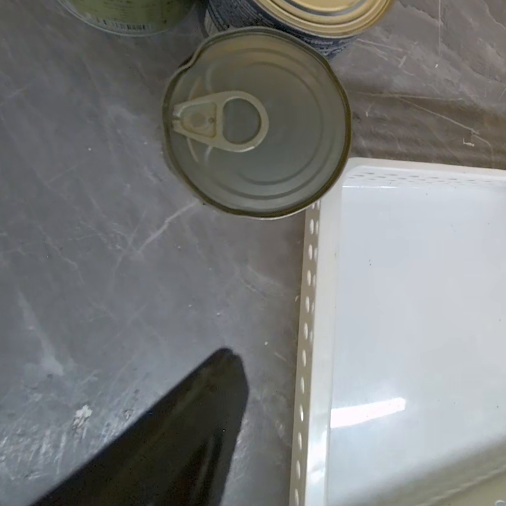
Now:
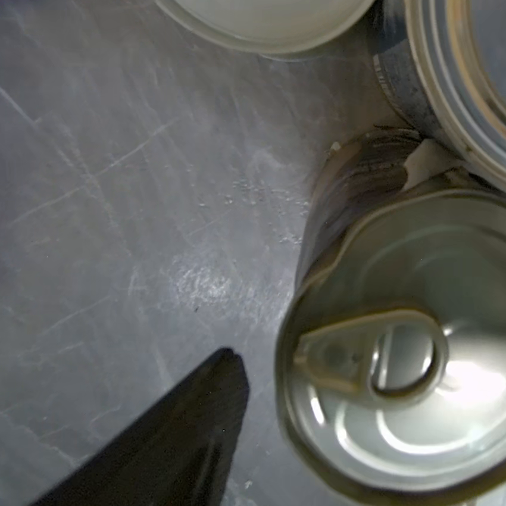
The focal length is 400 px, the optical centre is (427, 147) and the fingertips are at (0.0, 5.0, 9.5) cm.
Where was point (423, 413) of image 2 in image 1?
[260, 155]
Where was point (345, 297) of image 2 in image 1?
[201, 86]
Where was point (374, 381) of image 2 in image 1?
[225, 135]
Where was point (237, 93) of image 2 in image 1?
[89, 61]
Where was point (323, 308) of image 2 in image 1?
[188, 91]
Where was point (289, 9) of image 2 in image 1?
out of view
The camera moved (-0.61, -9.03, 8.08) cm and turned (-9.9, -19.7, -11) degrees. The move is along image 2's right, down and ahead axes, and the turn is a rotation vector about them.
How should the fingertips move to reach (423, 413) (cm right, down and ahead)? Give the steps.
Same point in image 1: (260, 155)
Lens distortion: small
Corrected for the turn = (260, 155) rotated by (9.9, 19.7, 11) degrees = (412, 70)
Disparity in y = 70 - 413 = -343 px
Pixels from centre = 70 - 147 = -77 px
Depth = (focal length * move down - pixels from centre * move ahead) / disparity = (400 * (-9.03) - (-77) * 8.08) / (-343) = (-3612 - (-622.16)) / (-343) = -2989.84 / (-343) = 8.7 cm
Right of the camera ~ -0.1 cm
Down from the camera ~ 5.5 cm
Offset = (right, down, depth) - fingertips = (-0.1, 5.5, 8.7) - (0.0, 5.0, 9.5) = (-0.1, 0.5, -0.8) cm
Between the fingers? yes
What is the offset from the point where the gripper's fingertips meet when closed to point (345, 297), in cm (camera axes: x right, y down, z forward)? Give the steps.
Same point in image 1: (201, 86)
Lens distortion: small
Corrected for the turn = (201, 86) rotated by (9.9, 19.7, 11) degrees = (372, -3)
Disparity in y = -3 - 297 = -300 px
Pixels from centre = -3 - 147 = -150 px
Depth = (focal length * move down - pixels from centre * move ahead) / disparity = (400 * (-9.03) - (-150) * 8.08) / (-300) = (-3612 - (-1212)) / (-300) = -2400 / (-300) = 8.0 cm
Right of the camera ~ -1.6 cm
Down from the camera ~ 2.8 cm
Offset = (right, down, depth) - fingertips = (-1.6, 2.8, 8.0) - (0.0, 5.0, 9.5) = (-1.6, -2.2, -1.5) cm
Between the fingers? no
